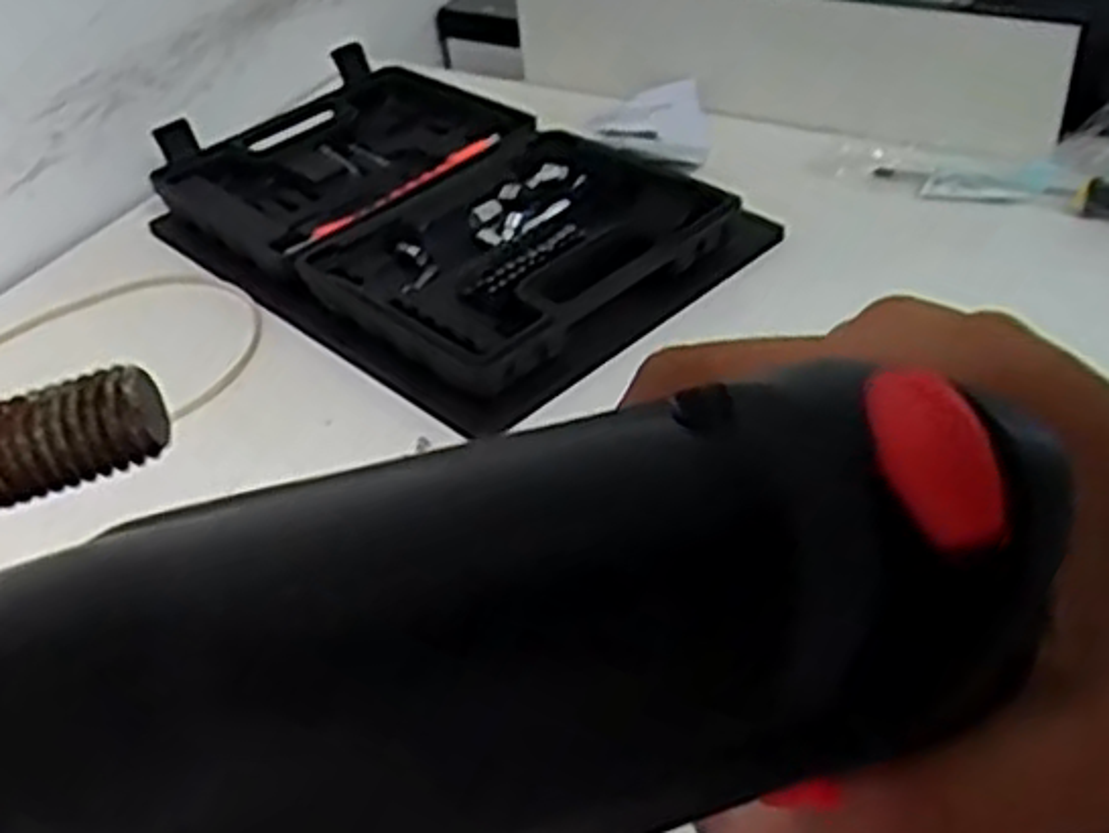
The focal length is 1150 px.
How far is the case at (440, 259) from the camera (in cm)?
72.5
